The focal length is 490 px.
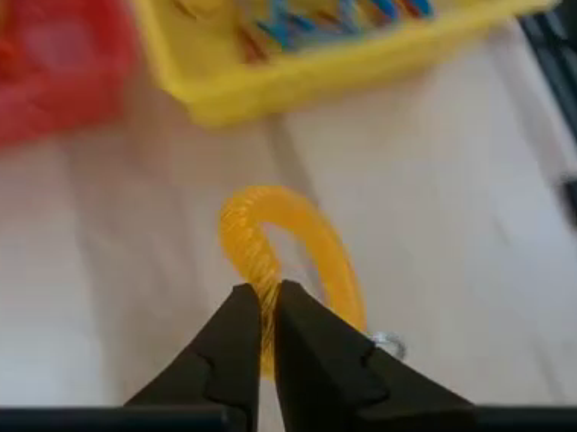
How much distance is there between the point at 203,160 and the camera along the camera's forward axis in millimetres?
216

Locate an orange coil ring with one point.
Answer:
(290,251)

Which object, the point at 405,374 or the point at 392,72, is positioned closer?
the point at 405,374

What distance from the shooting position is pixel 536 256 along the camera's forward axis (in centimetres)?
23.2

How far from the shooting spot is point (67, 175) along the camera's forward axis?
20.3 cm

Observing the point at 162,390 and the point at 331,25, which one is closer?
the point at 162,390

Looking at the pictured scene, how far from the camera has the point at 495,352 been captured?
21.8cm

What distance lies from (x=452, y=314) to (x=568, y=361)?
52mm

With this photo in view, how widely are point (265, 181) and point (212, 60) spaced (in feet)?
0.206

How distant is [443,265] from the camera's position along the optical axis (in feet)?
0.733

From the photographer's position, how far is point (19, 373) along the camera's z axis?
180 millimetres

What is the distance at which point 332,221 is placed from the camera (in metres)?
0.219

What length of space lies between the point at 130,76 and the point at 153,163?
4.4cm

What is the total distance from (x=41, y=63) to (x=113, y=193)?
71mm

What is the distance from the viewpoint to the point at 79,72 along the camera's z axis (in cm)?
15.6

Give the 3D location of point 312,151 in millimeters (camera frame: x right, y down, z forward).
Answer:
(10, -29, 226)

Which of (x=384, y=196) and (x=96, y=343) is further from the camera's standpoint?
(x=384, y=196)

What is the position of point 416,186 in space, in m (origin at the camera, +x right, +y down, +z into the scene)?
(0.056, -0.013, 0.231)
